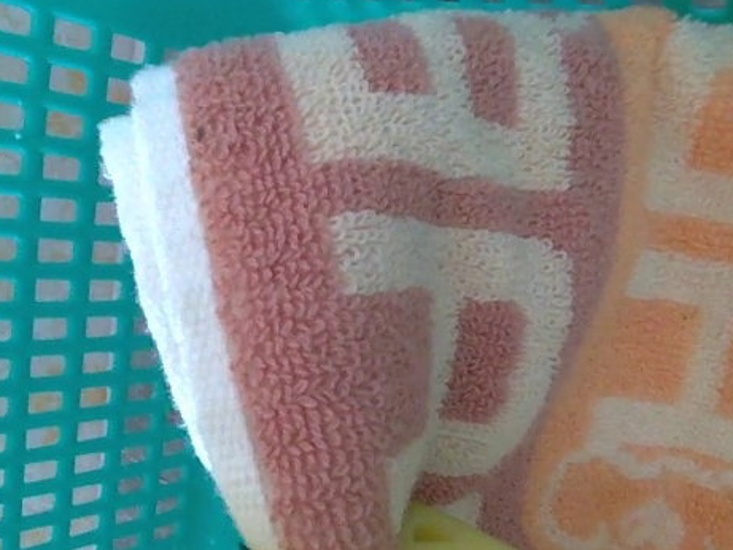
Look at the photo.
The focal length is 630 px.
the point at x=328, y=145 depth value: 0.074 meters
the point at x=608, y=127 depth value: 0.092 meters
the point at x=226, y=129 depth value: 0.072 meters
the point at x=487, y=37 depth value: 0.086 meters
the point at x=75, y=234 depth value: 0.164 meters
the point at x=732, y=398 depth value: 0.100 meters
